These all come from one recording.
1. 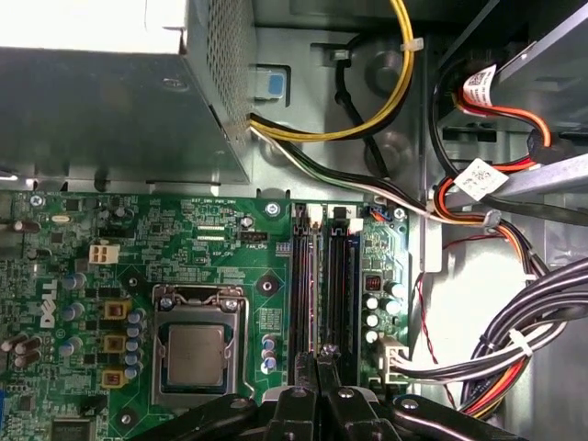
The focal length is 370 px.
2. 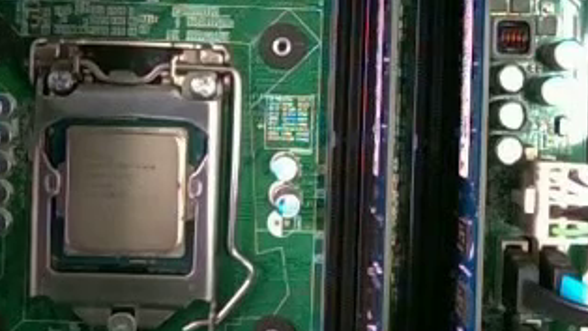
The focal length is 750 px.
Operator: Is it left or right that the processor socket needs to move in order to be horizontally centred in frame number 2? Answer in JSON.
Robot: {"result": "right"}
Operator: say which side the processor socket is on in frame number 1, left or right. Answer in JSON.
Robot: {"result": "left"}
